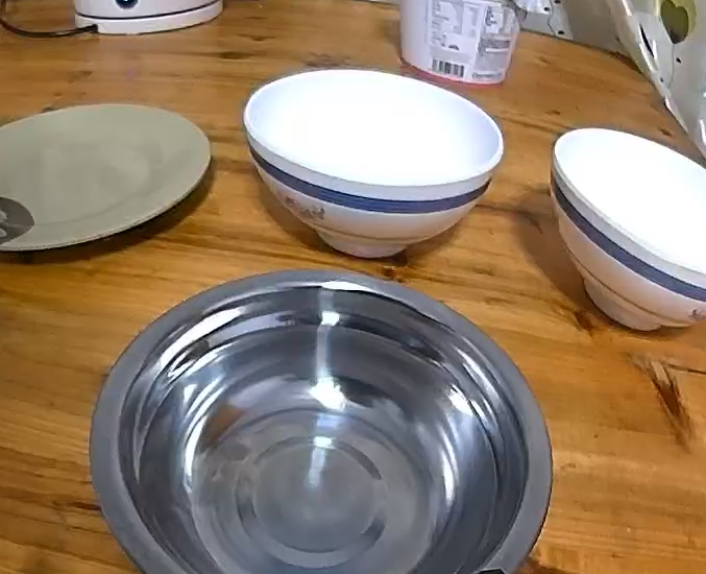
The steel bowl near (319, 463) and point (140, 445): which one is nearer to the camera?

Point (140, 445)

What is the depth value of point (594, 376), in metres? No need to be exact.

0.26 m

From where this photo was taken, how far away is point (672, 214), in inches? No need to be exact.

12 in

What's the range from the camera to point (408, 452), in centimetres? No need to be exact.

21 cm

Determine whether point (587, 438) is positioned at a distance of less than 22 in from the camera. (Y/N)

Y

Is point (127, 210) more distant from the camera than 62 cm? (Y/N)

N

